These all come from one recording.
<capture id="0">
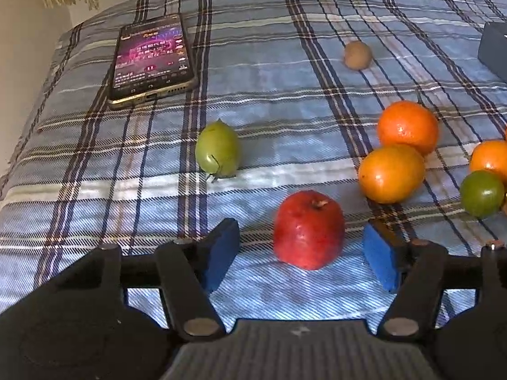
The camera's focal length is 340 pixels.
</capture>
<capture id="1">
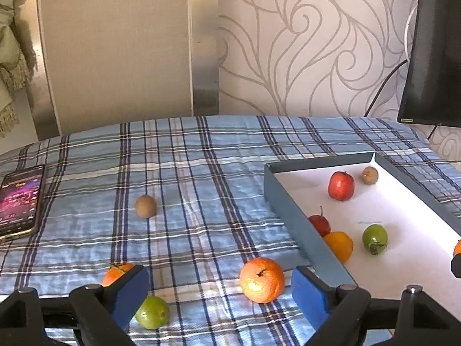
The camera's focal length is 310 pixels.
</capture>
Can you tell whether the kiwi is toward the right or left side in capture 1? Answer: Left
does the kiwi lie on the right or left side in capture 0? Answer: Right
